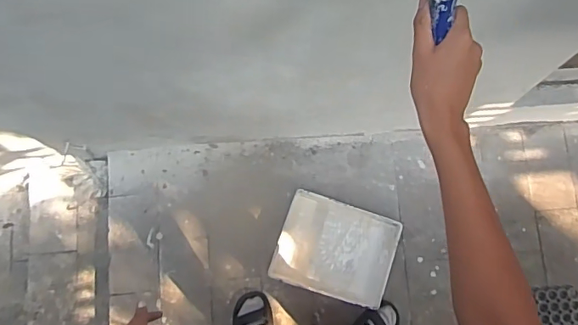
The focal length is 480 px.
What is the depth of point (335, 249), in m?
1.482
